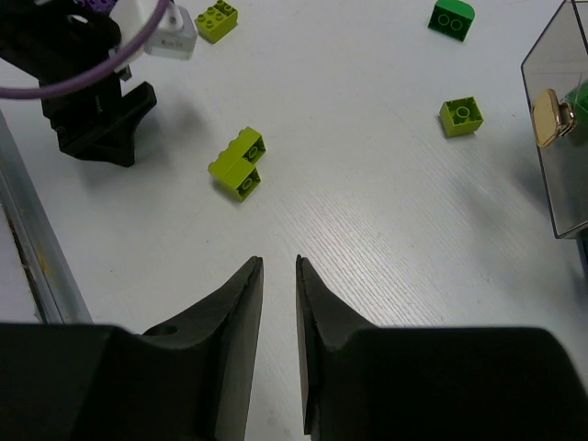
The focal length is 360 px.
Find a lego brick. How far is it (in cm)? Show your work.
Position in the image: (460, 115)
Edge pixels: (457, 99), (464, 134)
Apparent size = sqrt((464 - 457)**2 + (134 - 99)**2) = 36 px
Physical size ~ 3.8 cm
Depth = focal length * physical size / apparent size = 360 * 3.8 / 36 = 38.0 cm
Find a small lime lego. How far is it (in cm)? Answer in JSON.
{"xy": [217, 20], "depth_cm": 44.7}
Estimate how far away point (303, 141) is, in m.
0.399
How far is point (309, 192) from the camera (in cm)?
37.8
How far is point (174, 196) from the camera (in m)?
0.389
